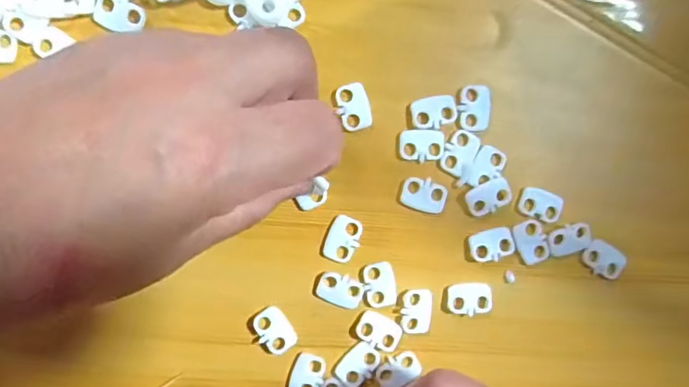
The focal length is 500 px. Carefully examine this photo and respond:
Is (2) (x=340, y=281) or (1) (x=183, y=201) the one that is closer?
(1) (x=183, y=201)

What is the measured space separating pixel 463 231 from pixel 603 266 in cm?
6.3

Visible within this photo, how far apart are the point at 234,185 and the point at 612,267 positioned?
171 millimetres

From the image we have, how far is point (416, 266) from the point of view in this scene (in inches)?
8.11

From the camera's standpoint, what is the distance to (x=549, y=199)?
20.9 cm

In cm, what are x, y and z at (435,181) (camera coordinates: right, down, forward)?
(3.8, -0.5, 20.5)

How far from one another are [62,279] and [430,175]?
13.6cm

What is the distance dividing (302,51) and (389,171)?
70 mm

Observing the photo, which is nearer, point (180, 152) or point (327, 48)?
point (180, 152)

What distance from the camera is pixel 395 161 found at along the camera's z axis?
0.664 feet

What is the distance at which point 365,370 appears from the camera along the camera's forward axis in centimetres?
20.3

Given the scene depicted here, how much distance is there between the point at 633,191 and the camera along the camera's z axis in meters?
0.28

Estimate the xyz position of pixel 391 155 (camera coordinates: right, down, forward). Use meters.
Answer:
(0.019, -0.015, 0.202)

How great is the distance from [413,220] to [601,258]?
0.08 m

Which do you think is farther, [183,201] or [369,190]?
[369,190]

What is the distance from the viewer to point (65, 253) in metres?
0.12

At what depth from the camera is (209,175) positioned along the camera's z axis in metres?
0.12

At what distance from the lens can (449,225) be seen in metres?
0.21

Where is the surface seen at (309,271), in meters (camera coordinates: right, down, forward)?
(-0.014, 0.032, 0.202)

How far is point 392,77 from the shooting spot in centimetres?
20.2

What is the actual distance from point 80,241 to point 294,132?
0.194 feet
